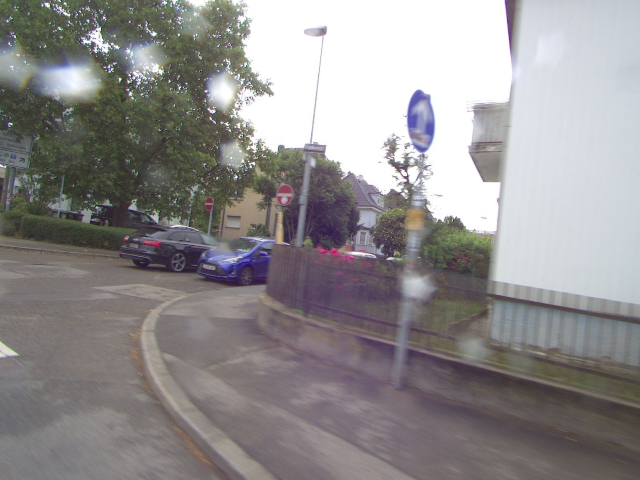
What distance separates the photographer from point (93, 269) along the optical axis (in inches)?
470

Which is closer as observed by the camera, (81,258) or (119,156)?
(81,258)

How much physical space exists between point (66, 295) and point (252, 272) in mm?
5537

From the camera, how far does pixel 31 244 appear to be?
16.4 m

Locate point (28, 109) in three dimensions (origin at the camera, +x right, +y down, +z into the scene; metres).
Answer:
(-12.05, -5.19, 17.33)

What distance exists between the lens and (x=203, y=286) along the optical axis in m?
11.4

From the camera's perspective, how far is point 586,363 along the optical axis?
19.6ft

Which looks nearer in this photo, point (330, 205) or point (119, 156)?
point (119, 156)

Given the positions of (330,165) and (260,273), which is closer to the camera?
(260,273)

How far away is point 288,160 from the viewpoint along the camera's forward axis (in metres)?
33.1

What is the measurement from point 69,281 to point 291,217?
24.7 m

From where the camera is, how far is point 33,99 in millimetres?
17387

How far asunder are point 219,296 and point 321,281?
14.5 ft

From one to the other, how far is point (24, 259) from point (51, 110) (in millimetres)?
8084

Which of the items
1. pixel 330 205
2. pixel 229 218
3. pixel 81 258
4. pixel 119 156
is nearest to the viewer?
pixel 81 258

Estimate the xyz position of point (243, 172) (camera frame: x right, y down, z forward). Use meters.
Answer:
(-4.68, -3.98, 24.69)

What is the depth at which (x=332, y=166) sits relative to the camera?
31.5m

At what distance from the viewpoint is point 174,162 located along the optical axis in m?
19.5

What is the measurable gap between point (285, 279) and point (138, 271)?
924 centimetres

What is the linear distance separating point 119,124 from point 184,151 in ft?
10.2

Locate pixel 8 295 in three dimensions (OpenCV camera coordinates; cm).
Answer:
(-536, 92, 716)

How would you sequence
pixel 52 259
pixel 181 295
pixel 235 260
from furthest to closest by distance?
pixel 52 259, pixel 235 260, pixel 181 295

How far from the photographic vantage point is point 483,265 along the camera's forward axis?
49.5 feet
